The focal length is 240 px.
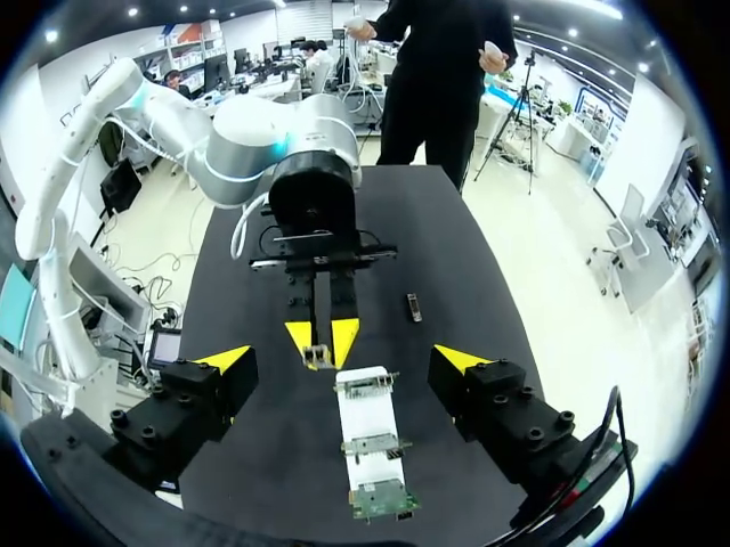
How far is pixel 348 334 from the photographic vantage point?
17.3 centimetres

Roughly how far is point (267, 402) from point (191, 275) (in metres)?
1.442

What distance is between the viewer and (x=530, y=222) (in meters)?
1.653

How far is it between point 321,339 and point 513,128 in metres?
4.141

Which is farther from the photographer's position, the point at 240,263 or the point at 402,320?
the point at 240,263

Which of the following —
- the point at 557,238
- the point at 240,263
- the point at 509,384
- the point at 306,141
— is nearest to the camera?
the point at 509,384

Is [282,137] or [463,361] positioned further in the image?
[282,137]

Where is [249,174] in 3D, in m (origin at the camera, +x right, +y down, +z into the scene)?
(-0.145, -0.129, 0.300)

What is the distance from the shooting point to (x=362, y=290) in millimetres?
439

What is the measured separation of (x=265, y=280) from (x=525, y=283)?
160.0 centimetres

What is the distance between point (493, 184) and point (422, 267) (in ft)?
6.802

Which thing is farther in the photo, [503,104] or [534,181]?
[534,181]

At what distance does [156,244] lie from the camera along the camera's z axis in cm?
156.5

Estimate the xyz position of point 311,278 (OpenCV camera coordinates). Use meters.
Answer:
(-0.034, 0.010, 0.204)

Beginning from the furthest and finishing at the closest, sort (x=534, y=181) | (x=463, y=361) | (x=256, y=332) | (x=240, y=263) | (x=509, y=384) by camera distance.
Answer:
(x=534, y=181) → (x=240, y=263) → (x=256, y=332) → (x=463, y=361) → (x=509, y=384)

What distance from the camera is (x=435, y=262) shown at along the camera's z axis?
18.41 inches

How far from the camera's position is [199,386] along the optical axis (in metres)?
0.061

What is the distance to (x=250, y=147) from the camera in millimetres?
262

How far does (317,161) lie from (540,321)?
162.6 cm

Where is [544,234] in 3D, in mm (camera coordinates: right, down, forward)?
(1656, -281, 1579)

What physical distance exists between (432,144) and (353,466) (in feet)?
3.500

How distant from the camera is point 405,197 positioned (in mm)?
579

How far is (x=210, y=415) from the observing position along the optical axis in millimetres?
61
